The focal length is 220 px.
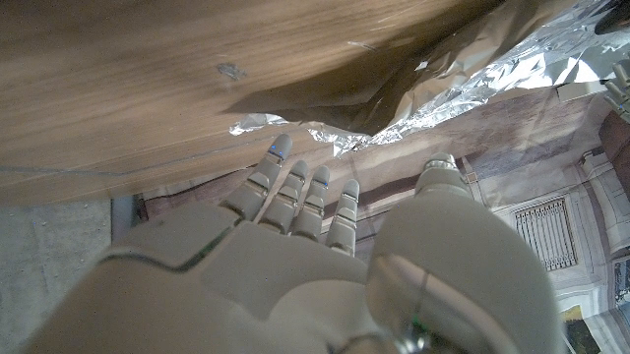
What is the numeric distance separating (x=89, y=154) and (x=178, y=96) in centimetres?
16.6

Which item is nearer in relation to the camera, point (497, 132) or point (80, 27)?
point (80, 27)

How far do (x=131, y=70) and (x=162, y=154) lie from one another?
0.714 ft

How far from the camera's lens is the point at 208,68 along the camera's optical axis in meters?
0.15

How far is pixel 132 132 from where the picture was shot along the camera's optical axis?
0.21 meters

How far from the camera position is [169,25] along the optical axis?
0.353 ft

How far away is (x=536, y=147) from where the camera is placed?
63.0 cm

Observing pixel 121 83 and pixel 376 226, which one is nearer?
pixel 121 83

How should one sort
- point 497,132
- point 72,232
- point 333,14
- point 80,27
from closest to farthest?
point 80,27 < point 333,14 < point 72,232 < point 497,132

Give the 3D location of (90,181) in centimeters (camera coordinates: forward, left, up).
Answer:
(35.3, 36.9, 0.5)

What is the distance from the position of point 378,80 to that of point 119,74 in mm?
221

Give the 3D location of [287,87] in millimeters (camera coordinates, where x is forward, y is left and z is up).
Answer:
(205, 29, 85)

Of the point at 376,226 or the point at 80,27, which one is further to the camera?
the point at 376,226

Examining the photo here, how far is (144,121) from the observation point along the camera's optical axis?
0.20 metres

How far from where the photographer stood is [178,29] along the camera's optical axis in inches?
4.39

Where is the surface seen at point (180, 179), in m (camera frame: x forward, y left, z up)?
(0.563, 0.357, 0.013)

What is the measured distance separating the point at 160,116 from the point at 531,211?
85.8 cm

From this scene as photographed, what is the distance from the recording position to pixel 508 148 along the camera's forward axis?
62.8cm

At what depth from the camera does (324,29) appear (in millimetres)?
140

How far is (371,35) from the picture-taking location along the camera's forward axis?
0.16 metres

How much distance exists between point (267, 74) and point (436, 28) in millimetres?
138

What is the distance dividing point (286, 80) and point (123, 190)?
1.750ft

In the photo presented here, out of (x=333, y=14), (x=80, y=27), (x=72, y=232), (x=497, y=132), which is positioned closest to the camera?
(x=80, y=27)
